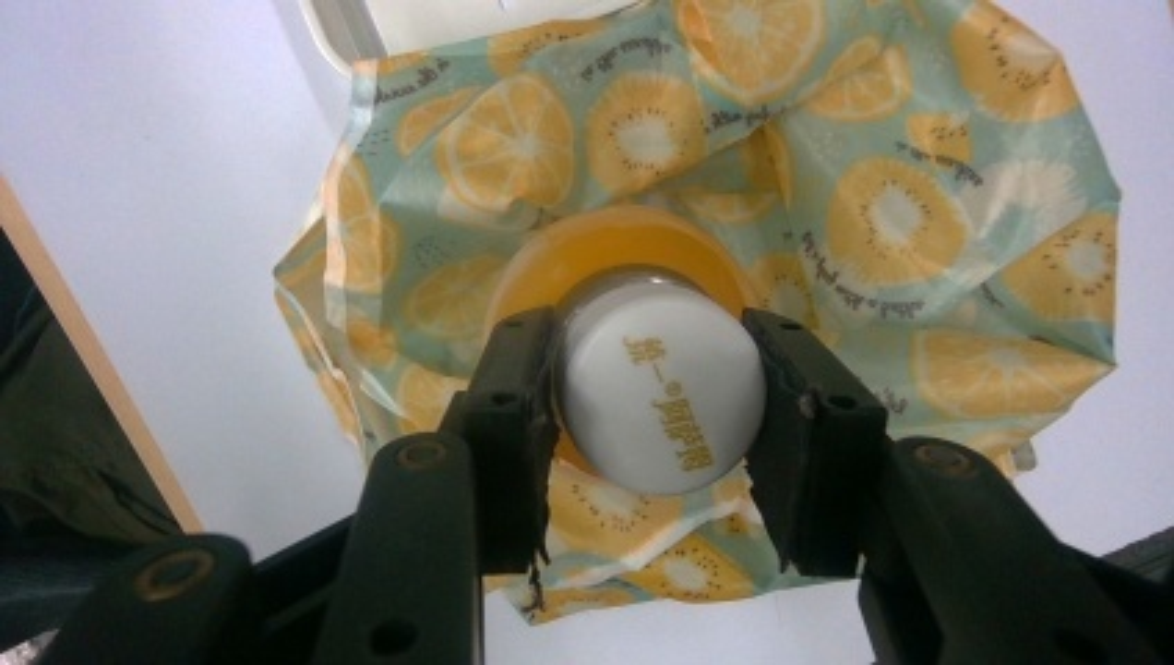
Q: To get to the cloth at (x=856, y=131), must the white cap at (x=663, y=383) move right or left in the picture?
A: right
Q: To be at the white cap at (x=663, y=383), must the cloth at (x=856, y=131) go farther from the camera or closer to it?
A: closer
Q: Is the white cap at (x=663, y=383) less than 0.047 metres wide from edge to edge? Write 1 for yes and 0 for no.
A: 1
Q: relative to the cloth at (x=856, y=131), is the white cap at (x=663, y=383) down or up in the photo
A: down
